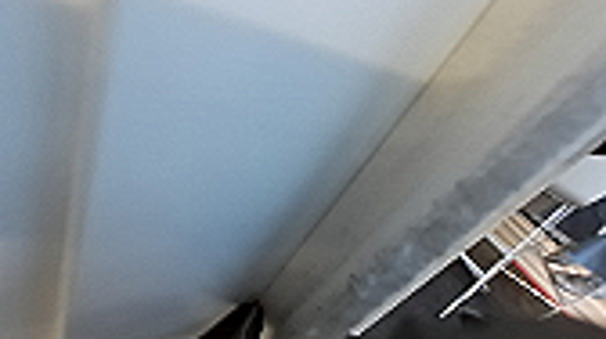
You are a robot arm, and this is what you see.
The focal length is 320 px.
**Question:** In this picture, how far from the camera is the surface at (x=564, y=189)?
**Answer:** 1251 mm.

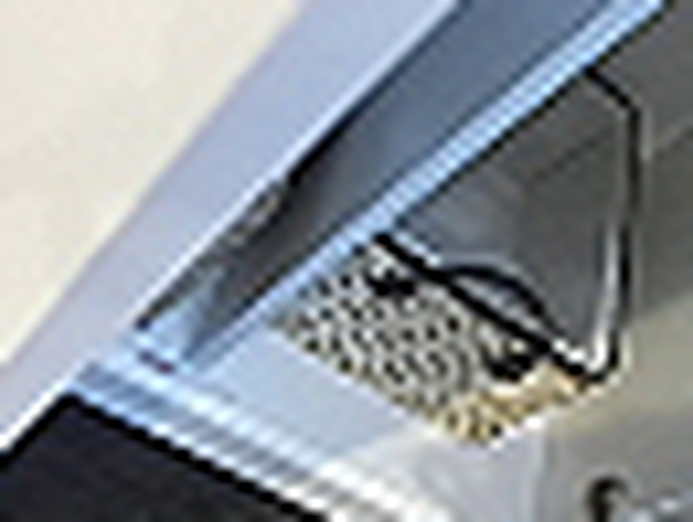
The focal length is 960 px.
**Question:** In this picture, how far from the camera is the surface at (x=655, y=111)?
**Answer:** 1148 mm.

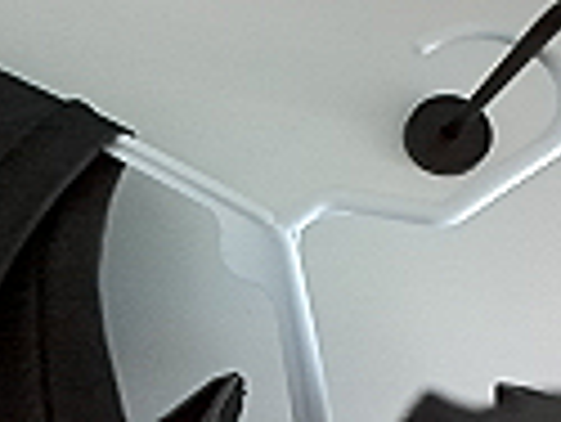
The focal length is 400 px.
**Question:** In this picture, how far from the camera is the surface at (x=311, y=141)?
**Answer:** 195 mm.

